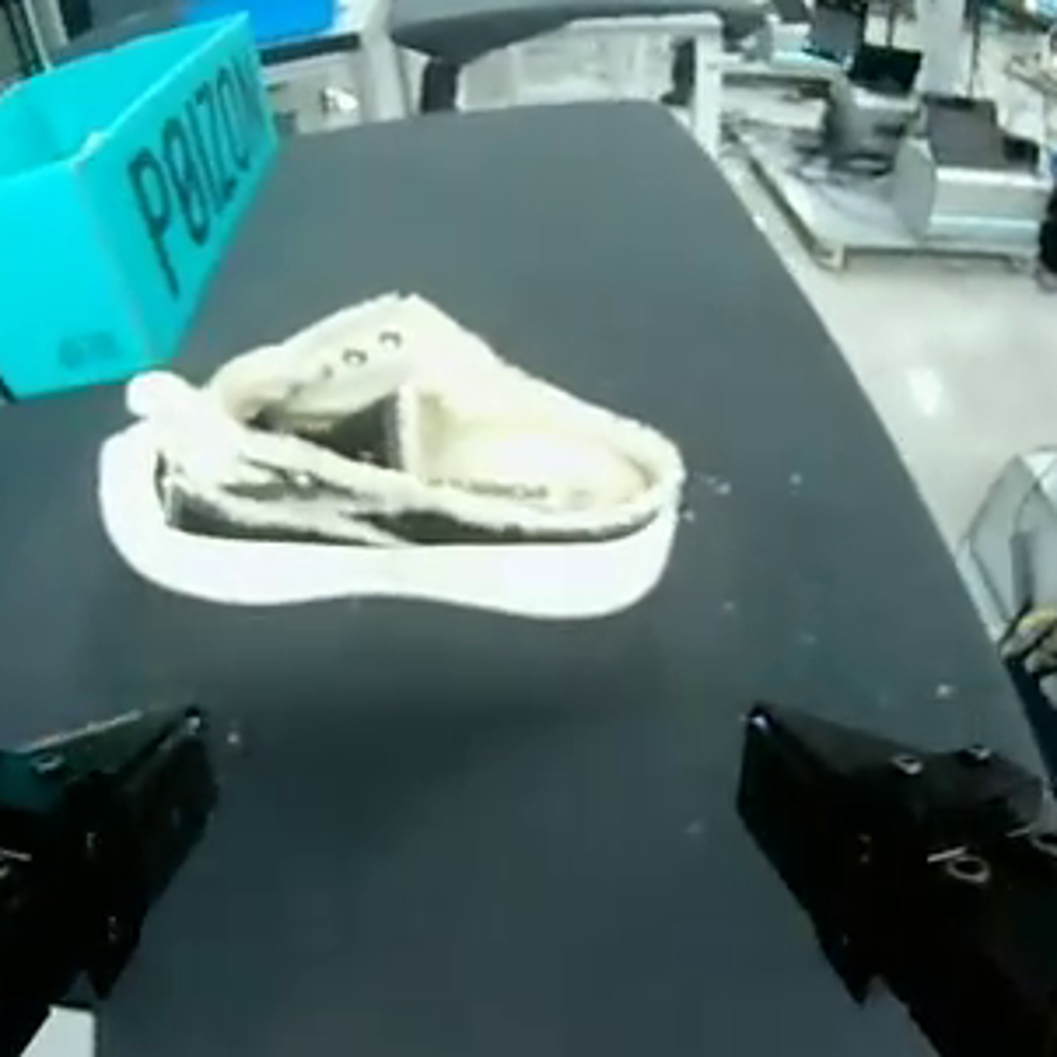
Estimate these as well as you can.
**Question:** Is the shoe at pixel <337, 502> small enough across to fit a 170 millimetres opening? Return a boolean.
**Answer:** True

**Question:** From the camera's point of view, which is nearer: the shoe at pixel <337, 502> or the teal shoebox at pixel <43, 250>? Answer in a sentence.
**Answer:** Comparing the shoe at pixel <337, 502> with the teal shoebox at pixel <43, 250>, the nearer to the camera is the shoe.

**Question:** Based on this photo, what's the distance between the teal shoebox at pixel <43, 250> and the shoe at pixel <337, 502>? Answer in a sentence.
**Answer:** A string stretched from the teal shoebox at pixel <43, 250> to the shoe at pixel <337, 502> would measure 262 millimetres.

